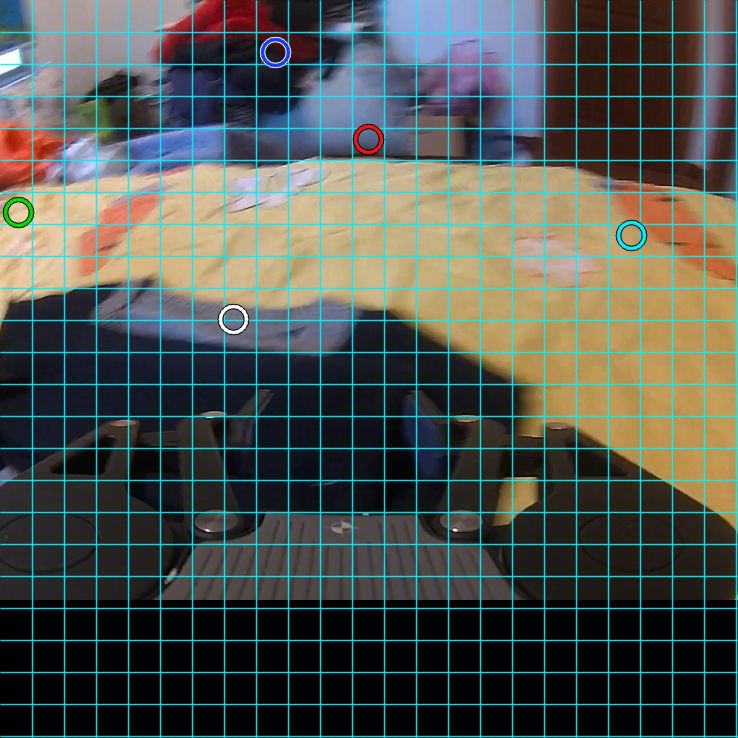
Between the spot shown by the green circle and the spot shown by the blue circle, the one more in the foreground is the spot shown by the green circle.
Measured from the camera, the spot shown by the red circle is 1517 mm away.
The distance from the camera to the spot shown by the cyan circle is 302 mm.
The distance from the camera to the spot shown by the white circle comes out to 264 mm.
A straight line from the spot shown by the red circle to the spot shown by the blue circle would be 487 mm long.
